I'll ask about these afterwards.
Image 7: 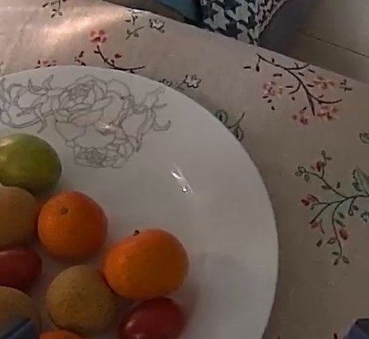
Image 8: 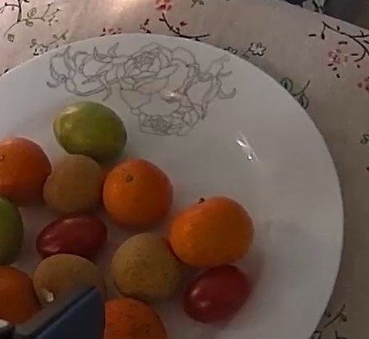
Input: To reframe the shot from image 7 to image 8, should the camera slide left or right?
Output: left
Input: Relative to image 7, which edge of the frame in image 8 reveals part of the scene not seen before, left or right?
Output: left
